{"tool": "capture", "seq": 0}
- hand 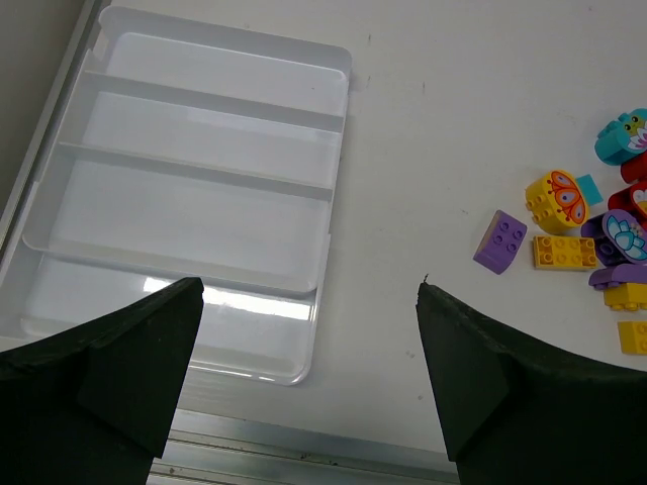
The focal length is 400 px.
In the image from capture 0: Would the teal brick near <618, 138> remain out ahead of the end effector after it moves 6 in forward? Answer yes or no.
yes
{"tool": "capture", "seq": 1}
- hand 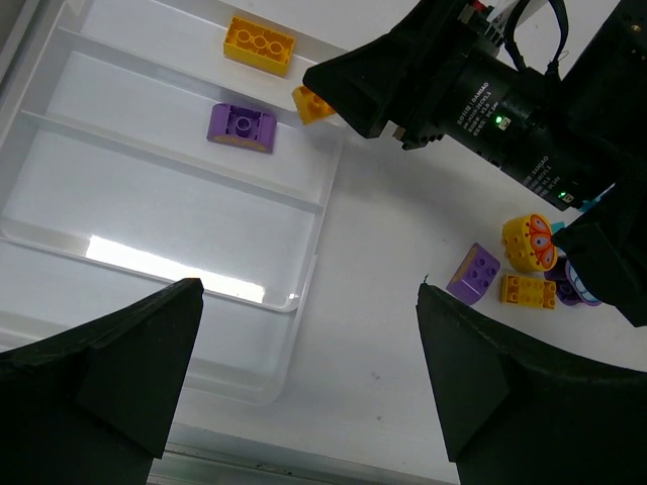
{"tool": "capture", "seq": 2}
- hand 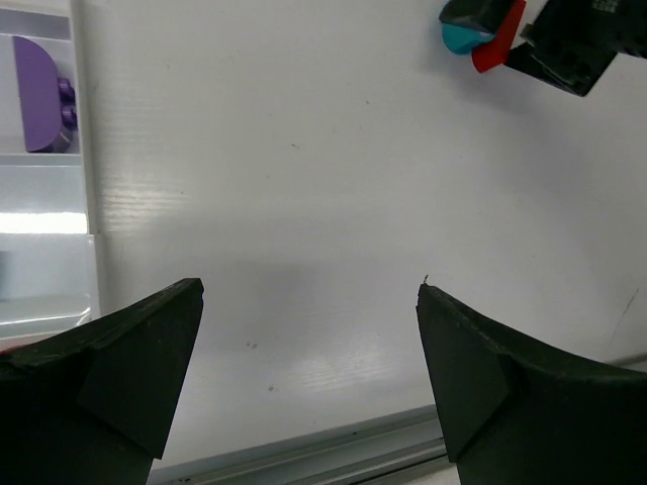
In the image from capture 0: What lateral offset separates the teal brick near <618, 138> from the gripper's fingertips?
right: 12.8 in
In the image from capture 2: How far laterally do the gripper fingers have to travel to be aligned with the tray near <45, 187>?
left: 6.8 in
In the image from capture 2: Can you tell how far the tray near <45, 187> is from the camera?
approx. 9.8 in
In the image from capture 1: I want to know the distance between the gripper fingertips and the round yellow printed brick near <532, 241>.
approx. 13.9 in
